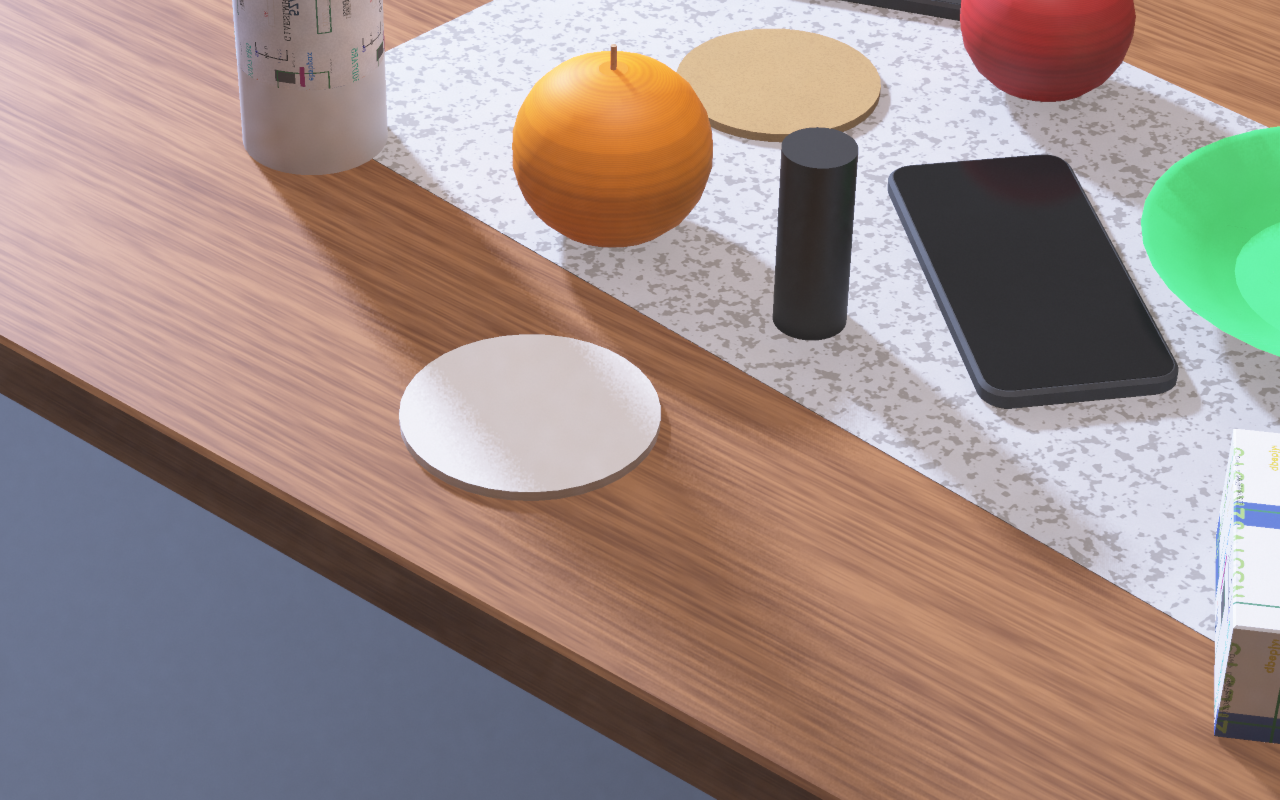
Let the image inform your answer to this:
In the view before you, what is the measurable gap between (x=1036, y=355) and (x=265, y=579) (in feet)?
3.32

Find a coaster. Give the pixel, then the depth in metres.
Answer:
[781,83], 1.290 metres

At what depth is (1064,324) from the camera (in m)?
1.14

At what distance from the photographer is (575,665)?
1.00 meters

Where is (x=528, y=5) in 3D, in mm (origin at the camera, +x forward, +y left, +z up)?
(1348, 50, 175)

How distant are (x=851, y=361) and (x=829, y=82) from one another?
19.6 cm

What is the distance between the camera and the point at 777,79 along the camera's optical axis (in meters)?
1.29

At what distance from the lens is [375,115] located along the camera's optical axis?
48.65 inches

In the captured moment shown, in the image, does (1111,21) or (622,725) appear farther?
(1111,21)

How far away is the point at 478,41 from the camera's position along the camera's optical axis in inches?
52.04

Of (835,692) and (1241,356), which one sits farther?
(1241,356)

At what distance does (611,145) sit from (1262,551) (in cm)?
30.7

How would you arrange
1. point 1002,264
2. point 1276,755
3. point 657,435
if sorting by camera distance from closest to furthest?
point 1276,755 → point 657,435 → point 1002,264

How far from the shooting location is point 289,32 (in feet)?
3.92

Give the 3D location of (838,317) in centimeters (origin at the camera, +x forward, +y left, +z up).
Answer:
(114.6, -7.5, 3.1)

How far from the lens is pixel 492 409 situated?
3.621ft

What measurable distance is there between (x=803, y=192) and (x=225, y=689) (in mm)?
948

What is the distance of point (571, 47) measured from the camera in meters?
1.32
